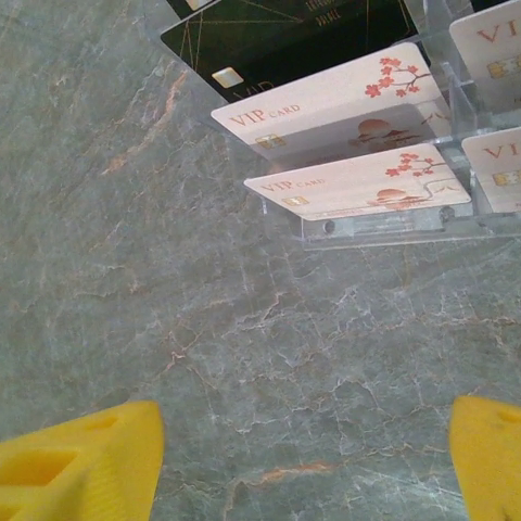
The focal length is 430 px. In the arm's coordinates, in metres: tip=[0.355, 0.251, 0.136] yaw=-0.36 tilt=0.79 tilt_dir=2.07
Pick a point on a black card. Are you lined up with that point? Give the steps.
Black card: at (248, 48)
Spot straight below the gripper: (463, 342)
Error right in the picture ≈ -0.051 m
Error up in the picture ≈ 0.113 m
Picture right, in the arm's axes = (cos(yaw), sin(yaw)) = (cos(-0.36), sin(-0.36)) = (0.936, -0.352)
Picture up, in the arm's axes = (-sin(yaw), cos(yaw)) = (0.352, 0.936)
Move = error right * picture right + error up * picture up = -0.051 * (0.936, -0.352) + 0.113 * (0.352, 0.936) = (-0.008, 0.124) m
Target = tip + move = (0.355, 0.251) + (-0.008, 0.124) = (0.347, 0.375) m
Length of the move = sqrt((-0.008)^2 + 0.124^2) = 0.124 m
Lined up (within 0.02 m)? 0.124 >= 0.02, so no
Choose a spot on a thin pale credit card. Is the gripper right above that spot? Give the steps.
Thin pale credit card: at (409, 178)
Spot straight below the gripper: (463, 342)
Error right in the picture ≈ -0.010 m
Error up in the picture ≈ 0.068 m
Picture right, in the arm's axes = (cos(yaw), sin(yaw)) = (cos(-0.36), sin(-0.36)) = (0.936, -0.352)
Picture up, in the arm's axes = (-sin(yaw), cos(yaw)) = (0.352, 0.936)
Move = error right * picture right + error up * picture up = -0.010 * (0.936, -0.352) + 0.068 * (0.352, 0.936) = (0.015, 0.067) m
Target = tip + move = (0.355, 0.251) + (0.015, 0.067) = (0.370, 0.318) m
Length of the move = sqrt(0.015^2 + 0.067^2) = 0.069 m
Lined up (within 0.02 m)? 0.069 >= 0.02, so no
